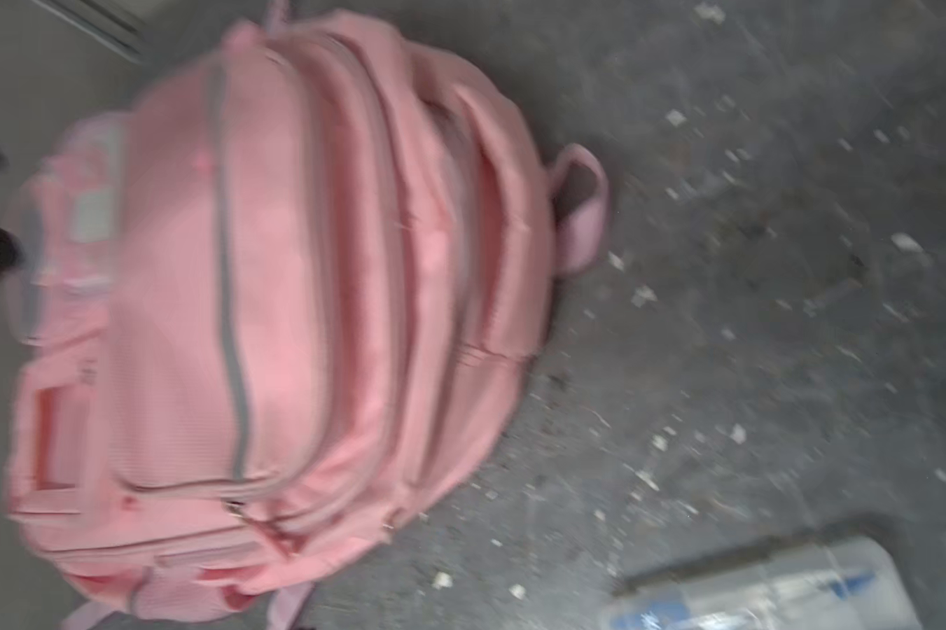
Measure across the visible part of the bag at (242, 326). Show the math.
Real size ~ 37.3 cm
Edges: (13, 520), (509, 101)
Apparent size = sqrt((509 - 13)**2 + (520 - 101)**2) = 649 px
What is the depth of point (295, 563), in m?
0.25
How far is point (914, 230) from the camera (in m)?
0.20
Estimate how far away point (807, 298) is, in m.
0.22
